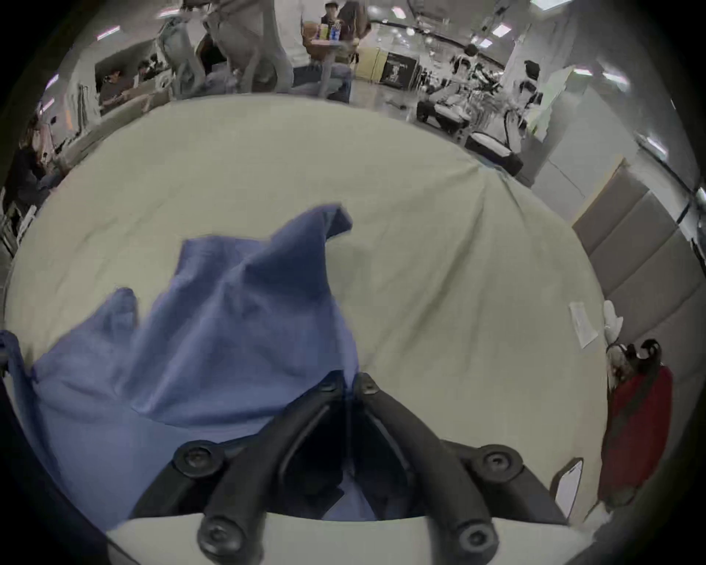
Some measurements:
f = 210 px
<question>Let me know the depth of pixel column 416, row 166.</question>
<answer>approx. 0.319 m</answer>
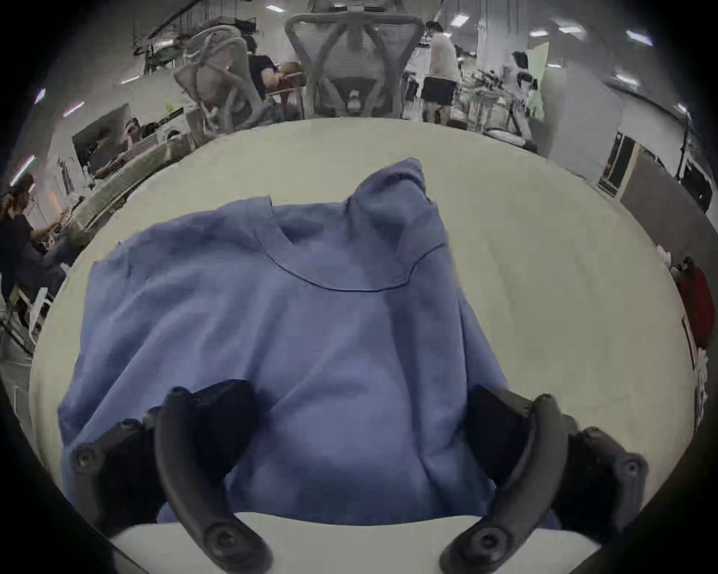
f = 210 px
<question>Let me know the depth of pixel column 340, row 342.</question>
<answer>approx. 0.100 m</answer>
